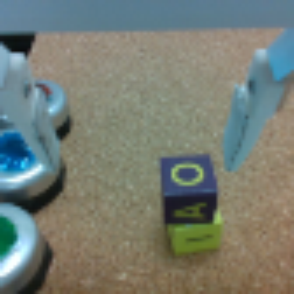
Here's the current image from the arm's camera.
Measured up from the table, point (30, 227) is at three centimetres.
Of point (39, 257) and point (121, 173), point (39, 257) is higher.
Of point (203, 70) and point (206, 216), point (206, 216) is higher.
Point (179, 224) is four centimetres above the table.
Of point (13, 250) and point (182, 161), point (182, 161) is higher.
